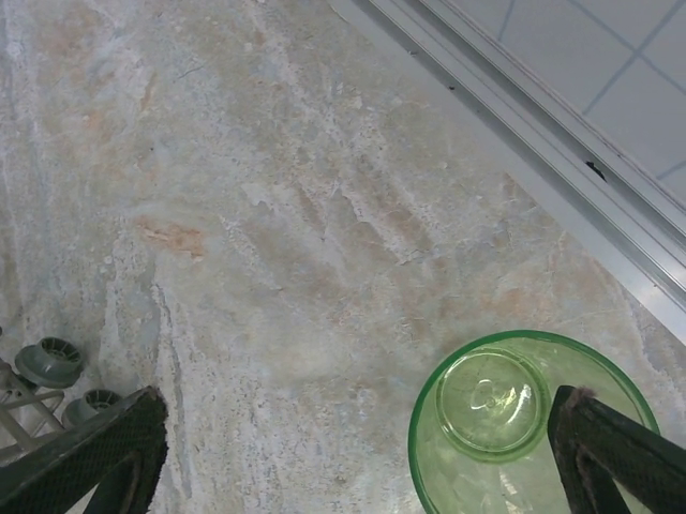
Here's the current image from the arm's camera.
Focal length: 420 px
[request] Tell me the distance from the camera to the surface at column 640, row 179. I need it in m.
[reply] ~0.249 m.
[request] Estimate the distance that separates the surface at column 318, row 155 and the surface at column 49, row 313. I need it in m.
[reply] ~0.212 m.
[request] From the camera, how far is the surface at column 318, row 155 (m)?
[reply] ~0.266 m.
[request] Work out which of the surface at column 444, row 339 and the surface at column 57, row 314 is closer to the camera.
[reply] The surface at column 444, row 339.
[request] Not the pixel distance, the real one: how far is the surface at column 640, row 179 from the surface at column 57, row 314 (m)?
[reply] ~0.384 m.
[request] what is distance of the surface at column 49, row 313 to the camera
I need it in m.
[reply] ~0.283 m.
[request] What's the distance between the surface at column 444, row 339 and the surface at column 397, row 62 (m)?
[reply] ~0.175 m.
